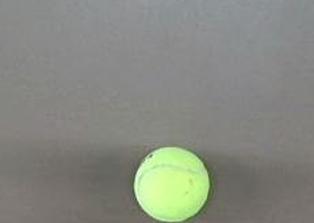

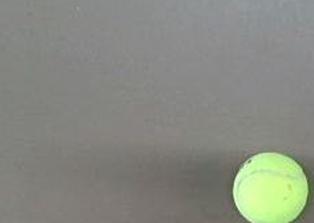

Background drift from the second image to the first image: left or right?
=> Left
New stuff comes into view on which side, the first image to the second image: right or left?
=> Left
